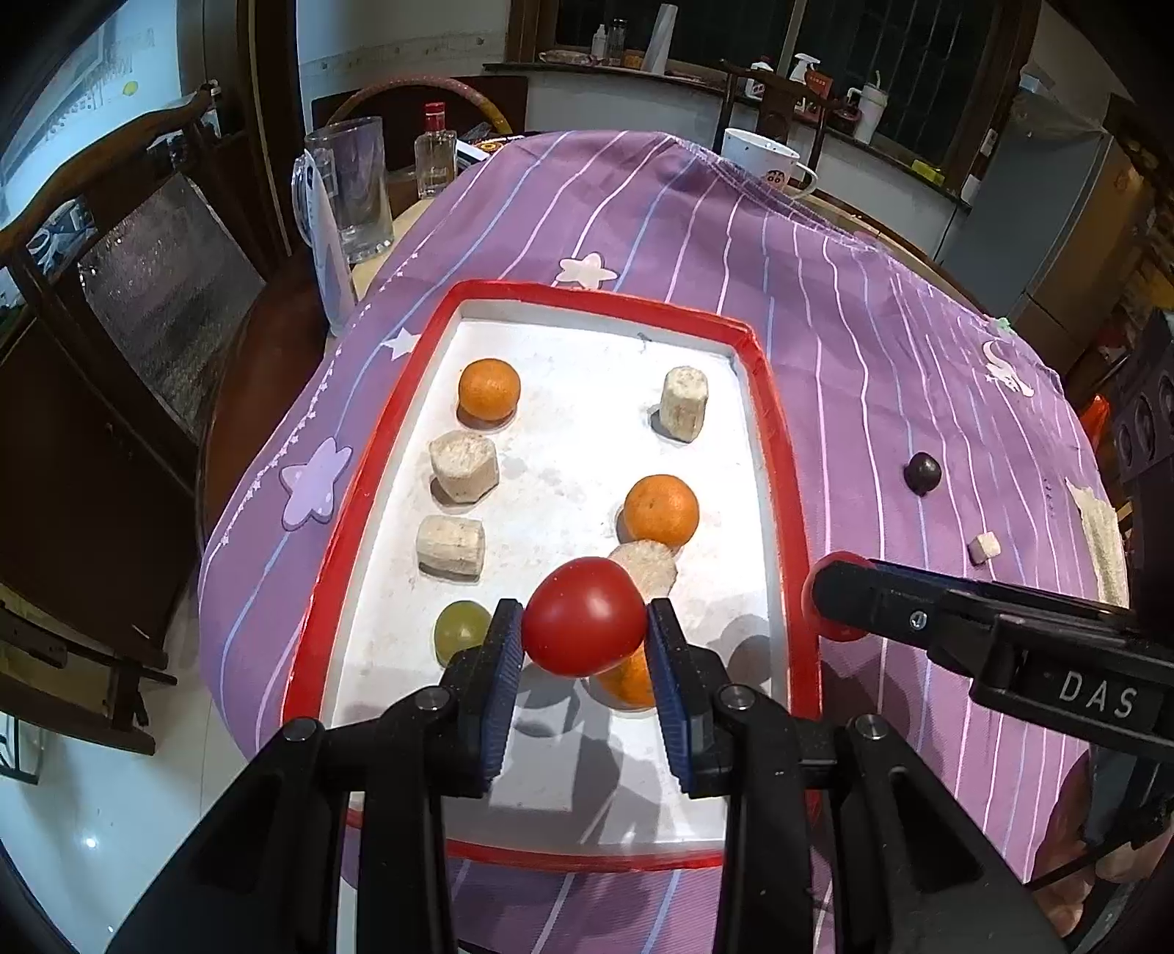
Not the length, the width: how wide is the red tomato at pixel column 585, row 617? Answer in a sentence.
To fit around the red tomato at pixel column 585, row 617, the fingers should spread 3.3cm.
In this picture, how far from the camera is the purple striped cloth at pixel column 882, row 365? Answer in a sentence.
The photo places the purple striped cloth at pixel column 882, row 365 at a depth of 32.9cm.
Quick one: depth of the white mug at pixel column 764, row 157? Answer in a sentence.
The white mug at pixel column 764, row 157 has a depth from the camera of 40.0cm.
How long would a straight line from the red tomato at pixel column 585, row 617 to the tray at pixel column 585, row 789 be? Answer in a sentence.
distance from the red tomato at pixel column 585, row 617 to the tray at pixel column 585, row 789 is roughly 10.0cm
